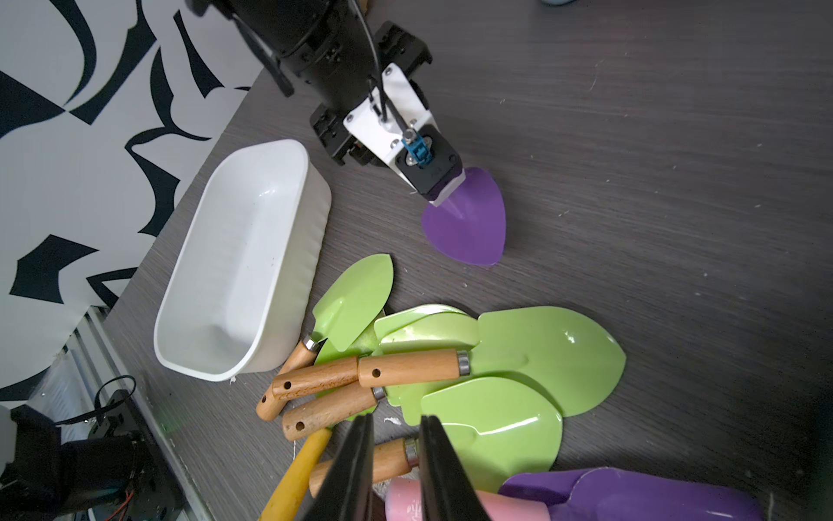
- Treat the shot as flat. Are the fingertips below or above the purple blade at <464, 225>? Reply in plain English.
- The fingertips appear below the purple blade at <464, 225> in the shot.
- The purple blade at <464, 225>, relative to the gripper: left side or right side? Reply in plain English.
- Right.
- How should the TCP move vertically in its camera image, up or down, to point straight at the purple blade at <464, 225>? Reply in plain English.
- Up, as the camera sees it.
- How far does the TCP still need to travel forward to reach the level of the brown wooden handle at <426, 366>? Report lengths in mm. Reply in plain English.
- About 105 mm along the axis.
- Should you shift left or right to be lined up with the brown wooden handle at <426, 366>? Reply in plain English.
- Right, as far as I can tell.
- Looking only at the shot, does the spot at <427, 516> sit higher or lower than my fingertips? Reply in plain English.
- In the shot, the spot at <427, 516> appears lower than the fingertips.
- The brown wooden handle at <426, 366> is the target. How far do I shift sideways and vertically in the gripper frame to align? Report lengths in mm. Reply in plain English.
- It's 18 mm to the right and 78 mm down in the gripper's frame.
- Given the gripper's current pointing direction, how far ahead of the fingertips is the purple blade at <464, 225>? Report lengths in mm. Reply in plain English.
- Approximately 145 mm.
